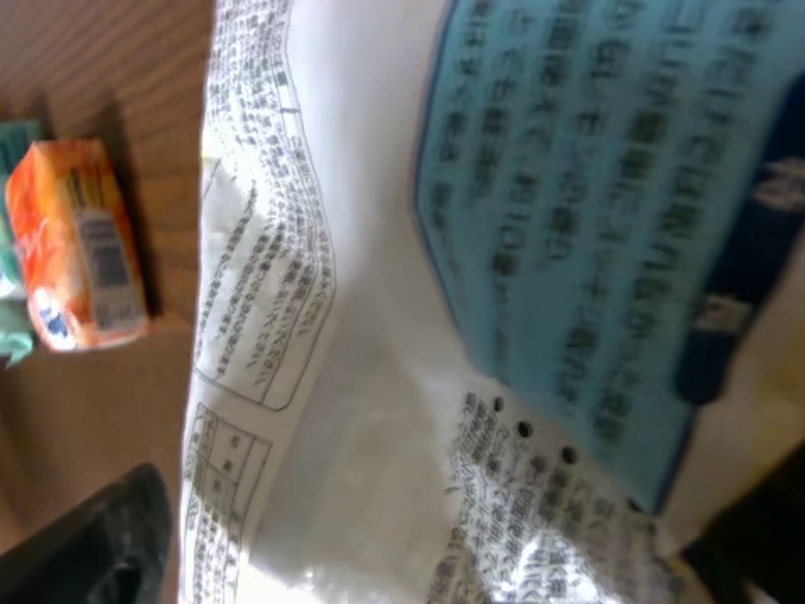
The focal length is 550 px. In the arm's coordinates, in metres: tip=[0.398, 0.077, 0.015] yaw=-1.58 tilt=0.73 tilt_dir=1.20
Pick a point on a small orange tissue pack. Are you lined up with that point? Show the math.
Small orange tissue pack: pixel (66, 204)
Going straight down, the gripper lands at: (489, 438)
Error right in the image ≈ -0.154 m
Error up in the image ≈ 0.047 m
Image right, in the arm's axes = (cos(yaw), sin(yaw)) = (cos(-1.58), sin(-1.58)) = (-0.009, -1.000)
Image up, in the arm's axes = (-sin(yaw), cos(yaw)) = (1.000, -0.009)
Move = error right * image right + error up * image up = -0.154 * (-0.009, -1.000) + 0.047 * (1.000, -0.009) = (0.048, 0.154) m
New position = tip + move = (0.398, 0.077) + (0.048, 0.154) = (0.446, 0.231) m
Distance to move = sqrt(0.048^2 + 0.154^2) = 0.161 m
Lined up (within 0.02 m)? 0.161 >= 0.02, so no
